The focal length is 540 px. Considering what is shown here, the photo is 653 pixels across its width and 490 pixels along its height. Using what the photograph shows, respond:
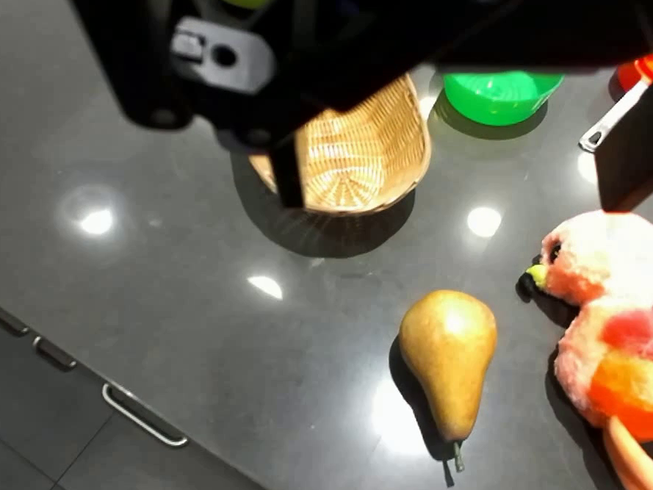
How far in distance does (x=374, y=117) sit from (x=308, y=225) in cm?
11.2

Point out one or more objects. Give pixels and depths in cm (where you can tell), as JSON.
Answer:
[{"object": "pear", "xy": [449, 357]}, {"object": "plush bird", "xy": [622, 348], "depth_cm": 35.1}]

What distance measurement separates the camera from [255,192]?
0.49m

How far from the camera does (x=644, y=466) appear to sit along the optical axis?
33.3 cm

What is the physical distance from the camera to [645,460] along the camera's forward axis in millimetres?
336

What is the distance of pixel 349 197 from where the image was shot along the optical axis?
45.4cm

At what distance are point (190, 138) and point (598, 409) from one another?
40.7 cm

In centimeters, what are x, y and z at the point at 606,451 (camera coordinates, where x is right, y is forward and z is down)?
(20.3, 38.6, 15.0)

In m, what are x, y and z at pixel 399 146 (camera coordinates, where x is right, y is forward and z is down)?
(0.061, 0.451, -0.083)

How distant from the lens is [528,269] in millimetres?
444

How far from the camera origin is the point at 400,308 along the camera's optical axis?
1.441ft

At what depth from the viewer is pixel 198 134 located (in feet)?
1.69

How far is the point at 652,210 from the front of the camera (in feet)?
1.58

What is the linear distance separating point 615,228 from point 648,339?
3.38 inches
